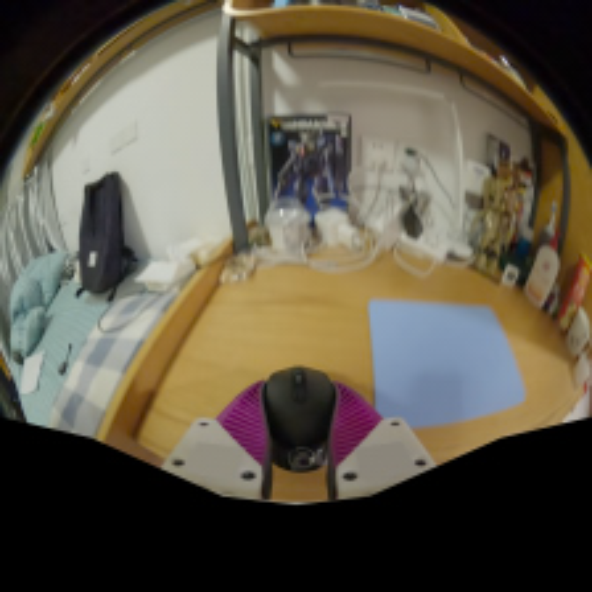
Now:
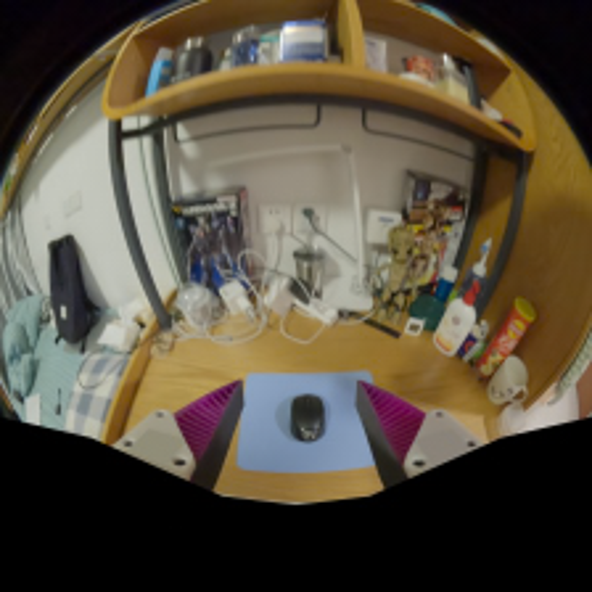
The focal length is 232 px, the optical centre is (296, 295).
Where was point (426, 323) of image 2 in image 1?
[519, 274]
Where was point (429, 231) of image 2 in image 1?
[511, 189]
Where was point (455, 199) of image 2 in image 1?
[526, 166]
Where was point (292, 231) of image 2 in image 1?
[393, 169]
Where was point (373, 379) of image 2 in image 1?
[495, 315]
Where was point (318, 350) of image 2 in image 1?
[437, 283]
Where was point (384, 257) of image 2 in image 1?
[472, 211]
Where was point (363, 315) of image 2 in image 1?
[465, 260]
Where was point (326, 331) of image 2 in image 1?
[437, 269]
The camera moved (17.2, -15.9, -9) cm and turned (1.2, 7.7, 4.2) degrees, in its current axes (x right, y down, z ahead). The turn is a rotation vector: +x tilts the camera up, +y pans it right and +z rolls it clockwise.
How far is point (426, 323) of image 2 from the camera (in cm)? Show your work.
Match in image 1: (519, 274)
Lens distortion: too large to triangulate
Estimated depth ≈ 54.1 cm
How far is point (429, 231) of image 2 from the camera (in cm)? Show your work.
Match in image 1: (511, 189)
Lens distortion: too large to triangulate
Estimated depth ≈ 52.4 cm
